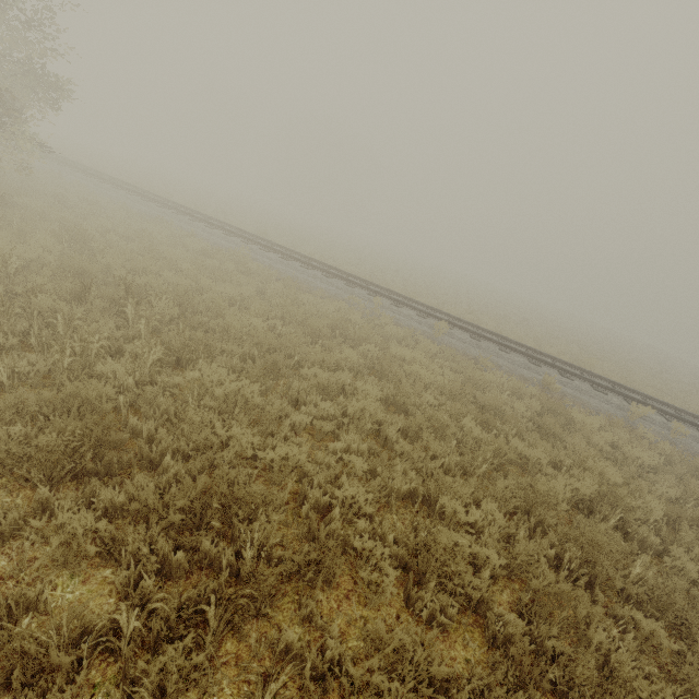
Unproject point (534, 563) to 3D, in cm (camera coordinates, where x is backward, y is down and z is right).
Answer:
(-427, 261, 226)

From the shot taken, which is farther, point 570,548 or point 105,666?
point 570,548

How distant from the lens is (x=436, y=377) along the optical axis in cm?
860

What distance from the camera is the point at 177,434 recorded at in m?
4.28

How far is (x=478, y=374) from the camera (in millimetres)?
9375

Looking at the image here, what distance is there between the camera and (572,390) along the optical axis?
1134 centimetres

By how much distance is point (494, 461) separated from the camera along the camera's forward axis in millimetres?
5902

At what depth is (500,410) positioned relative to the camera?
831cm

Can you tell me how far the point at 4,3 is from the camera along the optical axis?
10664 mm

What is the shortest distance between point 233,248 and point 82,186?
8.39 meters

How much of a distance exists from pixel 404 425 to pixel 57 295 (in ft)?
21.1

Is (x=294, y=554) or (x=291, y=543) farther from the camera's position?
(x=291, y=543)

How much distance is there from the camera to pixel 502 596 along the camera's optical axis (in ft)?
13.0

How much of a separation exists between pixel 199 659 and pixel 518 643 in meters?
2.64

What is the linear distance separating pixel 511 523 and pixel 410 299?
461 inches

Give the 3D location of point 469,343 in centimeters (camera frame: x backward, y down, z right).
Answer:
(-1245, -21, 426)

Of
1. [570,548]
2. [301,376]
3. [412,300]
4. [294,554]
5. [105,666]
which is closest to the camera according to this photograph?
[105,666]

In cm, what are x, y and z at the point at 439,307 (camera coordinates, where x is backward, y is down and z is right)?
(-1814, -218, 468)

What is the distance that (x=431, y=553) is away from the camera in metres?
3.76

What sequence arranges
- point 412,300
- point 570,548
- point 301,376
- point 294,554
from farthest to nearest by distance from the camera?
1. point 412,300
2. point 301,376
3. point 570,548
4. point 294,554

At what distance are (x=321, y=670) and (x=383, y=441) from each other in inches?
132

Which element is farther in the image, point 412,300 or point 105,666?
point 412,300
